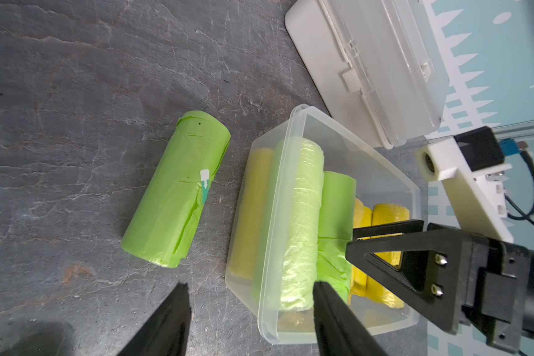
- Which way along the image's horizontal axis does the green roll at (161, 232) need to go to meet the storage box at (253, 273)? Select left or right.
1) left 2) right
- 2
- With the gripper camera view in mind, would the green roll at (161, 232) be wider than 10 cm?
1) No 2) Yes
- 1
